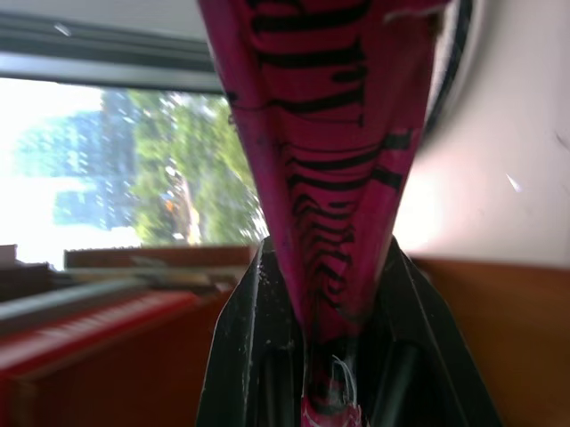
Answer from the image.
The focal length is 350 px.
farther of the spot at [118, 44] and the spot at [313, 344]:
the spot at [118, 44]
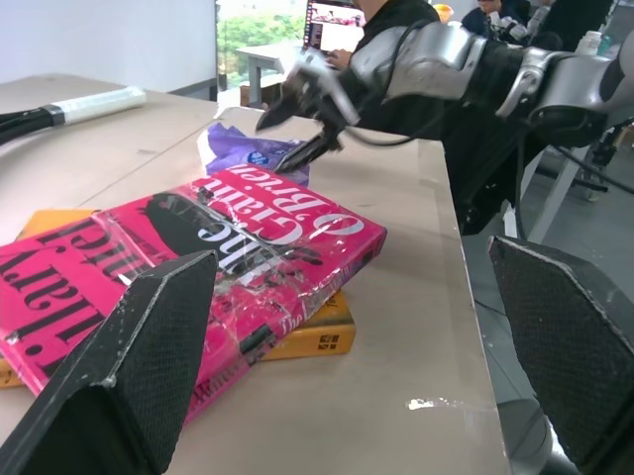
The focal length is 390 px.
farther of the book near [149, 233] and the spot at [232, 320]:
the book near [149, 233]
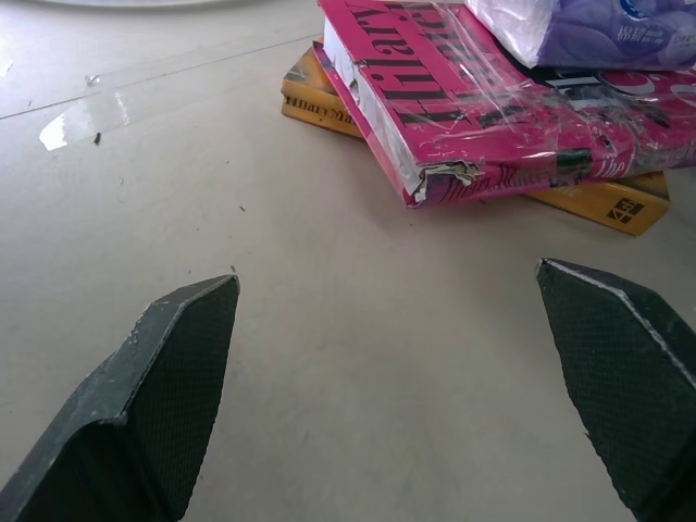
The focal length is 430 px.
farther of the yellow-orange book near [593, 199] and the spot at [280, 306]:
the yellow-orange book near [593, 199]
